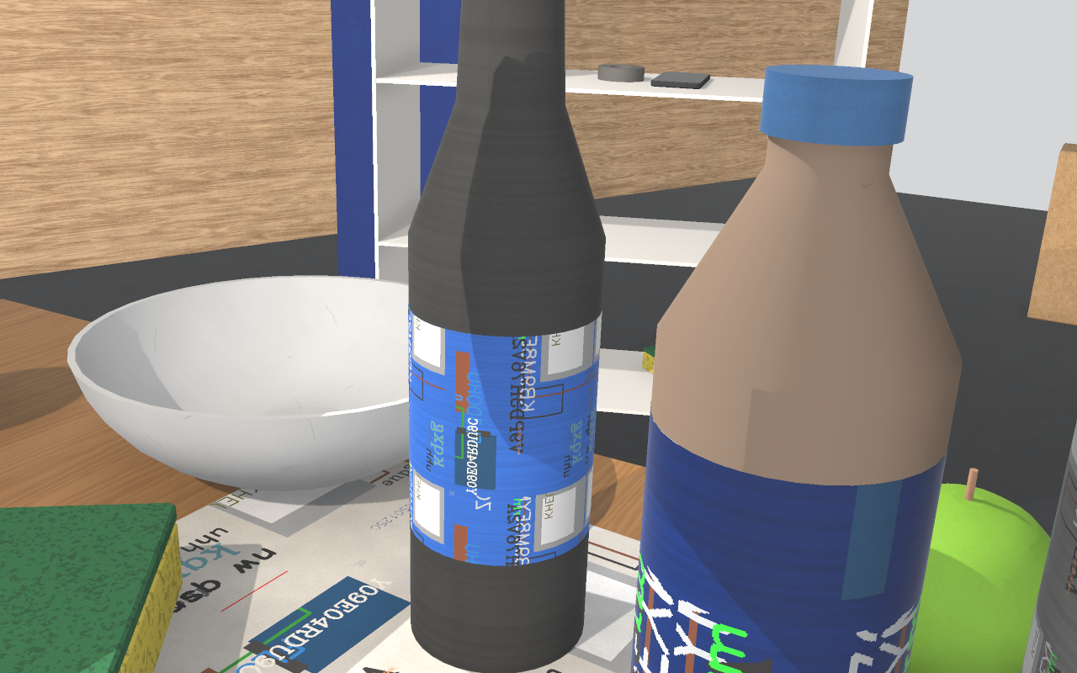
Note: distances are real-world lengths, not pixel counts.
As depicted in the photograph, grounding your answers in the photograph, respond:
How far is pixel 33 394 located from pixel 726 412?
43.5 cm

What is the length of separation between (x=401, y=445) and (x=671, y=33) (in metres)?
3.953

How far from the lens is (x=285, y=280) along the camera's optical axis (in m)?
0.556

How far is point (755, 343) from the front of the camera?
0.715ft

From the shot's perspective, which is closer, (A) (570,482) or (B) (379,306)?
(A) (570,482)

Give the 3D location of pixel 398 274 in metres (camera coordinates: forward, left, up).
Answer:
(1.699, 0.223, 0.098)

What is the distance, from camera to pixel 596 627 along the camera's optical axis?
369 mm

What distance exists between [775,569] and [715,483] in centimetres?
2.2

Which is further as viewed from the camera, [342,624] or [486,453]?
[342,624]

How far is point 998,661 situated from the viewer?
0.318 m

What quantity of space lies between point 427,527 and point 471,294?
81mm

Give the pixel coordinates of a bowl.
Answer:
(257, 373)

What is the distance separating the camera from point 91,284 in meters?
2.888

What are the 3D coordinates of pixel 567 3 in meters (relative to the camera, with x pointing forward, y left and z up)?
(3.799, -0.103, 1.184)

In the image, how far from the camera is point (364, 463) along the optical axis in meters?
0.423

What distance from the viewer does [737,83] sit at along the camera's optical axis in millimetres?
1590

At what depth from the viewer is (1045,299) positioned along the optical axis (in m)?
2.862

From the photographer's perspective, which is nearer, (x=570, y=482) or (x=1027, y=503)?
(x=570, y=482)
